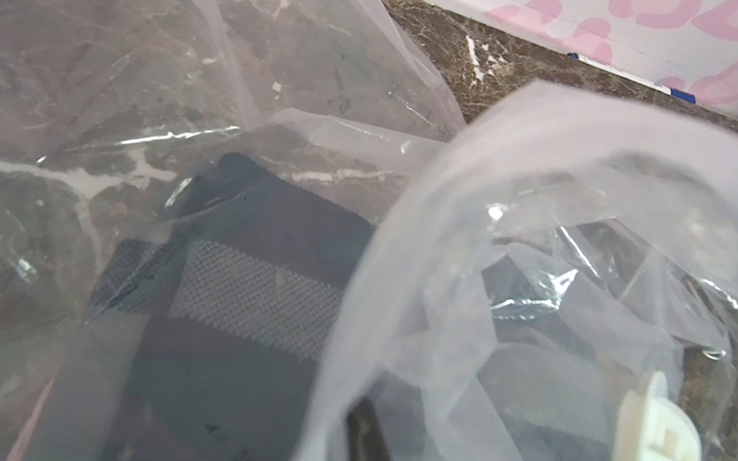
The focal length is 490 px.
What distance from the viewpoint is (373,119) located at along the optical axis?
1.010 feet

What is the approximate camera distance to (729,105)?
1.683 feet

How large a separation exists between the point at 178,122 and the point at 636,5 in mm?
392

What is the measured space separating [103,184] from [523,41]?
1.100 ft

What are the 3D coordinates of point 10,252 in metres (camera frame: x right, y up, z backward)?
(-0.154, -0.008, -0.208)

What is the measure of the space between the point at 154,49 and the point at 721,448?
404 mm

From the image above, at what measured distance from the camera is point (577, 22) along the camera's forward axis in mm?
429

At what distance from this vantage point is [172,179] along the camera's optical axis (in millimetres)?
244

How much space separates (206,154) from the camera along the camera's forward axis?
0.255m

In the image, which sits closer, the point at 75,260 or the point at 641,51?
the point at 75,260

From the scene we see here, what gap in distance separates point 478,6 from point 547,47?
0.223 ft

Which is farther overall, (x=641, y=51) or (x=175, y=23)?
(x=641, y=51)

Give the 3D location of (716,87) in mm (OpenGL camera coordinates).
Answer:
(351, 138, -493)

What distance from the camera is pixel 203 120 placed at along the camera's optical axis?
260 mm

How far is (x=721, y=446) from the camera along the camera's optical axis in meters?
0.328

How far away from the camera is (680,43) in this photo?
17.54 inches

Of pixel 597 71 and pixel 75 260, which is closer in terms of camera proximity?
pixel 75 260

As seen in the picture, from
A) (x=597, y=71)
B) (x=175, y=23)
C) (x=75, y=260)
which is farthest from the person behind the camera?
(x=597, y=71)

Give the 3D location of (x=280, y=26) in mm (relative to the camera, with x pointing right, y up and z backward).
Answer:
(-59, 126, -303)

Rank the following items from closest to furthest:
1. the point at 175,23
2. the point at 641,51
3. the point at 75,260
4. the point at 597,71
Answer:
the point at 75,260 → the point at 175,23 → the point at 597,71 → the point at 641,51

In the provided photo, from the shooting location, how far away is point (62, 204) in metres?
0.221

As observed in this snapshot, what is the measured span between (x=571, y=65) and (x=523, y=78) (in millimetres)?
63

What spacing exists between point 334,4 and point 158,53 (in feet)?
0.427
